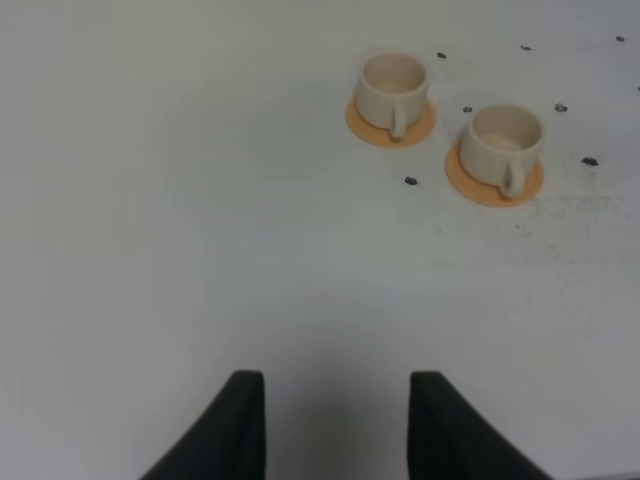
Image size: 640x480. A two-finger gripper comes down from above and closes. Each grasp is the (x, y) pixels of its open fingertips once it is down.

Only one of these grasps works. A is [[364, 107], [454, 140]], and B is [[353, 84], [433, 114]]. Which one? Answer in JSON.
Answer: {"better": "B", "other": "finger_hits_object"}

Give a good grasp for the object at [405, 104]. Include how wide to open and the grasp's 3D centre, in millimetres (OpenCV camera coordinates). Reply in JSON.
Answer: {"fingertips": [[345, 92], [439, 99]], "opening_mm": 80, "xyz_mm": [62, -120, 522]}

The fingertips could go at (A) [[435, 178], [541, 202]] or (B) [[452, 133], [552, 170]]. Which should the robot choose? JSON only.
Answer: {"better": "B", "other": "slips"}

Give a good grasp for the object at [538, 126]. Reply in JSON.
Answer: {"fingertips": [[448, 143], [549, 168]]}

